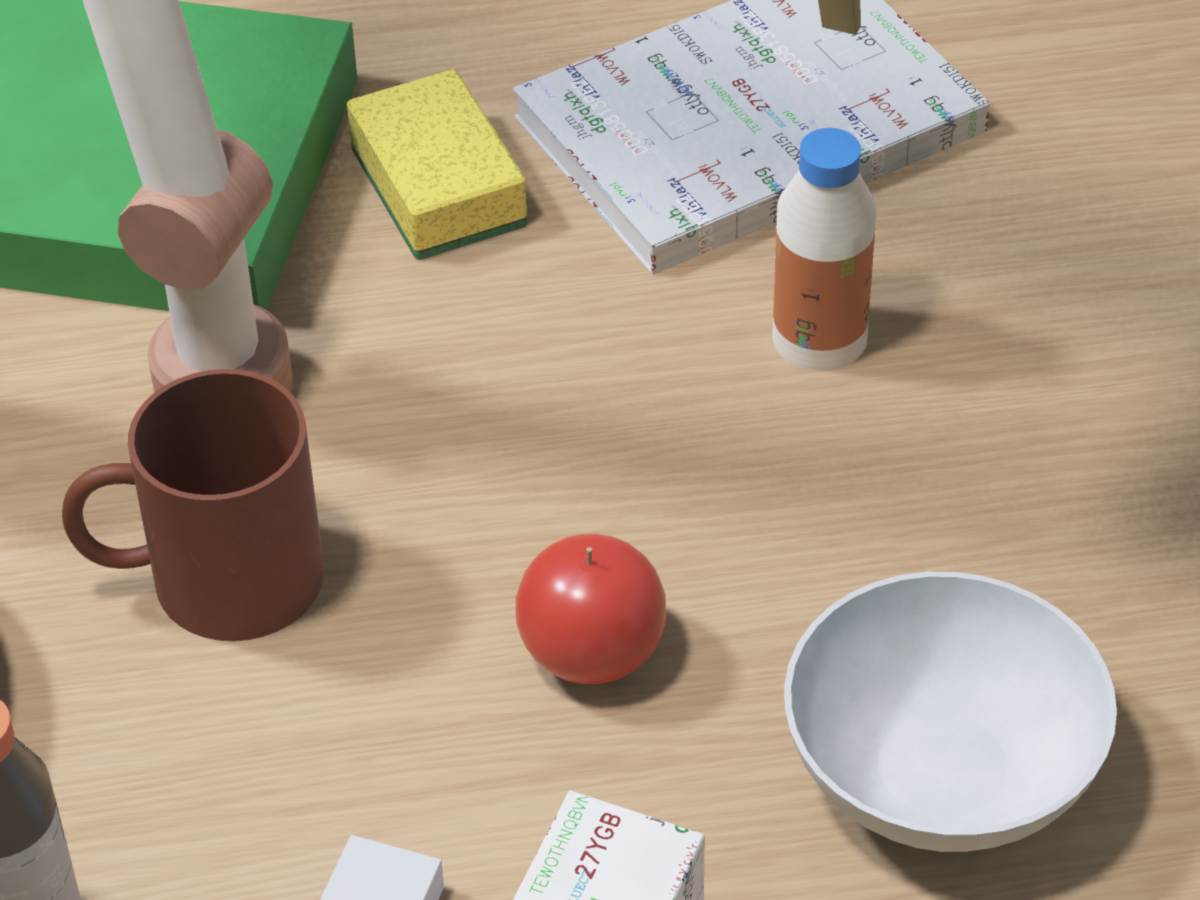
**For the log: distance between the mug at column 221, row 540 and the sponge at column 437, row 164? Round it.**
Roughly 0.3 metres.

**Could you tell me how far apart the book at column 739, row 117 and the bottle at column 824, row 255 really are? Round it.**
0.2 metres or so.

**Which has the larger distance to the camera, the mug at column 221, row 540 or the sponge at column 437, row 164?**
I think the sponge.

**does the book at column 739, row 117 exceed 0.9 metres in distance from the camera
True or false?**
true

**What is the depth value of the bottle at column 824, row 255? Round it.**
Roughly 1.5 metres.

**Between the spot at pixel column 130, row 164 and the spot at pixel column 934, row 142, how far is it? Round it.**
Estimated: 0.4 metres.

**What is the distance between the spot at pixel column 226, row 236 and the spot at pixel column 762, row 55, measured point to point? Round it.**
About 0.4 metres apart.

